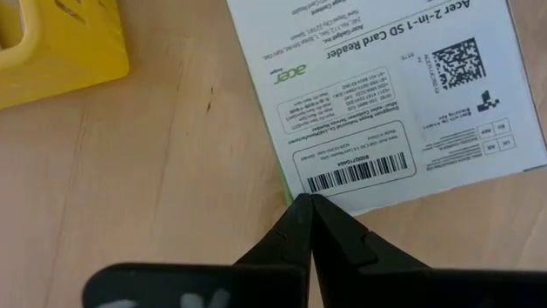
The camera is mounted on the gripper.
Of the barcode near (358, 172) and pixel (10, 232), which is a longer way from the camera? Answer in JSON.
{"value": "pixel (10, 232)"}
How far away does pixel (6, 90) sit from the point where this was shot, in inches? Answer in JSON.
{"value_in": 4.0}
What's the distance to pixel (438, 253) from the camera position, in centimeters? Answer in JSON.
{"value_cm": 11.4}
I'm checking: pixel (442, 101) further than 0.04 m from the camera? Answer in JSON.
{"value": true}
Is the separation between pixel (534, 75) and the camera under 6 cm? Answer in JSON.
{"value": false}
